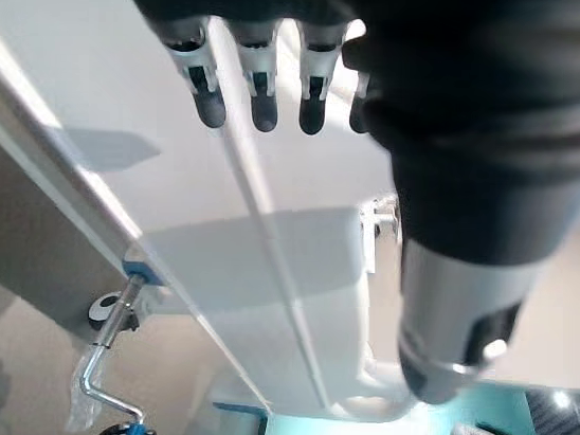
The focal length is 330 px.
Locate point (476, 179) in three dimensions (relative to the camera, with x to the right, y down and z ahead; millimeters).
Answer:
(32, -6, 56)

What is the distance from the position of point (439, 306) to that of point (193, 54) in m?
0.112

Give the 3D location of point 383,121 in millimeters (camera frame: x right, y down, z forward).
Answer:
(18, -18, 64)

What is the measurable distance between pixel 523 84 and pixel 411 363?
0.079 meters

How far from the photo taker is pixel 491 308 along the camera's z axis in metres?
0.072

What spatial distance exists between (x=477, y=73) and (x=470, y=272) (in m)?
0.039

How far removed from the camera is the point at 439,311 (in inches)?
3.08

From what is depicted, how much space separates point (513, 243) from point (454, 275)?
1.4cm

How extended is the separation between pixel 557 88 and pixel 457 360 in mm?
69

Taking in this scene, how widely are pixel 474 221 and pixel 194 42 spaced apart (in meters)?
0.100

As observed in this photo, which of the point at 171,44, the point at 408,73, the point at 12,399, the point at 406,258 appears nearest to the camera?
the point at 408,73

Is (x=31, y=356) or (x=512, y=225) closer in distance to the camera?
(x=512, y=225)

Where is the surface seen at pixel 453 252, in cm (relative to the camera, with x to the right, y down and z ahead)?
(3.4, 0.7, 6.7)

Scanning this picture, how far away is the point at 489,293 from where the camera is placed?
70 mm

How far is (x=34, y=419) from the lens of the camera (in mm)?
691

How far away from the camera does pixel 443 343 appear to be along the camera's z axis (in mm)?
83

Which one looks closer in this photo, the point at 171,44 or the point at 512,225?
the point at 512,225

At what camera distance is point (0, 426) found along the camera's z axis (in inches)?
24.61

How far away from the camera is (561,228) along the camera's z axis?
59 mm

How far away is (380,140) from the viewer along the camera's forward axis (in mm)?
66

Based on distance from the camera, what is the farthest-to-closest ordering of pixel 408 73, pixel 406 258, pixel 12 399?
1. pixel 12 399
2. pixel 406 258
3. pixel 408 73

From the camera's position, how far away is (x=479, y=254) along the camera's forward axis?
0.065 m
